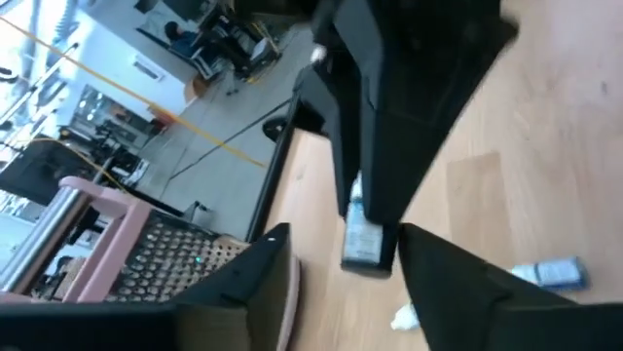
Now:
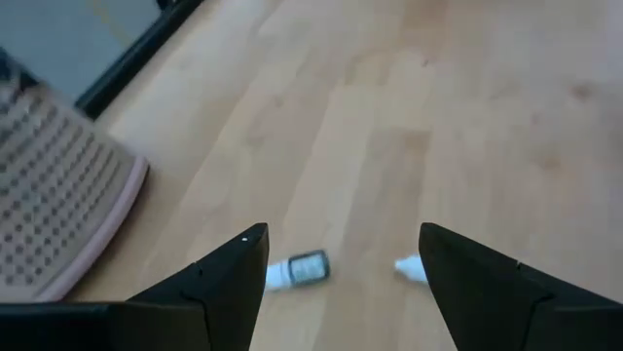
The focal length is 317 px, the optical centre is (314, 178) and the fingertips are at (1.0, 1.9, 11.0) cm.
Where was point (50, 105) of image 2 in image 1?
[230, 243]
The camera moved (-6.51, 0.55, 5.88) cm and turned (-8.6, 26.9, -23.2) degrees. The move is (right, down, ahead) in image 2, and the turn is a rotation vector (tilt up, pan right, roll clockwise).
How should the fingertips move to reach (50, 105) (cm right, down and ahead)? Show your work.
Match in image 1: (230, 243)
Lens distortion: small, but the parallax is too slight for a reliable depth
Depth by eye ≈ 19.8 cm
Right of the camera ≈ -16.8 cm
Down from the camera ≈ -4.6 cm
From the fingertips = (right, down, depth) − fingertips = (-16.8, -4.6, 19.8) − (1.0, 1.9, 11.0) = (-17.8, -6.5, 8.8) cm
Between the fingers? no
